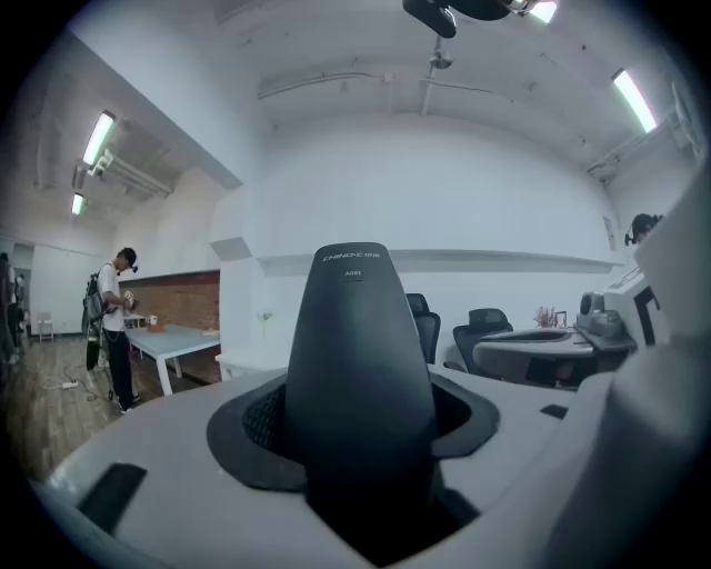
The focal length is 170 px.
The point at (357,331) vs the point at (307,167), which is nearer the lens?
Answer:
point at (357,331)
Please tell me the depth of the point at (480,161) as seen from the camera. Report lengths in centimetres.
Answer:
115.5
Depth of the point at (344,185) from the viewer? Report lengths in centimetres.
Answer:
127.3
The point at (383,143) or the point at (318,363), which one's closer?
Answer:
point at (318,363)
